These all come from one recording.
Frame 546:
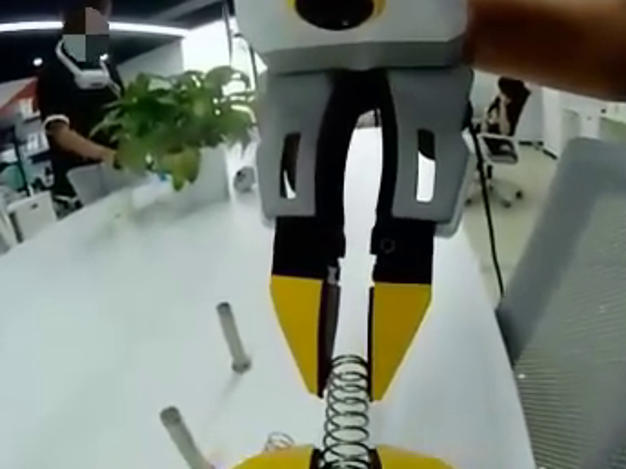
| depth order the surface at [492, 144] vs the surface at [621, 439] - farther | The surface at [492, 144] |
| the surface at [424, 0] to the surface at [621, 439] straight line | 24.4 centimetres |
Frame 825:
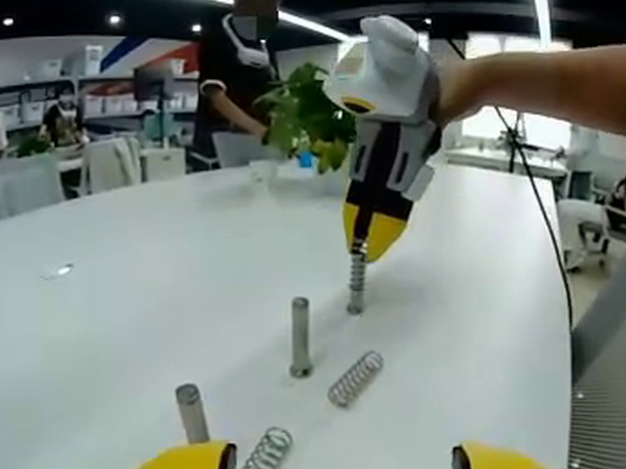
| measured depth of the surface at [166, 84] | 359.7 centimetres |
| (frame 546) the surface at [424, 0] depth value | 9.6 centimetres |
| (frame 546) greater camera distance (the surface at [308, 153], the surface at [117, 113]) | The surface at [117, 113] |
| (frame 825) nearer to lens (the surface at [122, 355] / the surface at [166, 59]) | The surface at [122, 355] |
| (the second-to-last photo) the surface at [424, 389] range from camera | 24.1 centimetres |
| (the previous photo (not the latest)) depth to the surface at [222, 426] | 23.6 centimetres |
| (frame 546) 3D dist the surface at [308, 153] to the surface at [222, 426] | 19.5 centimetres |
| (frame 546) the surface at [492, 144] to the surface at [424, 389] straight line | 327.7 centimetres |
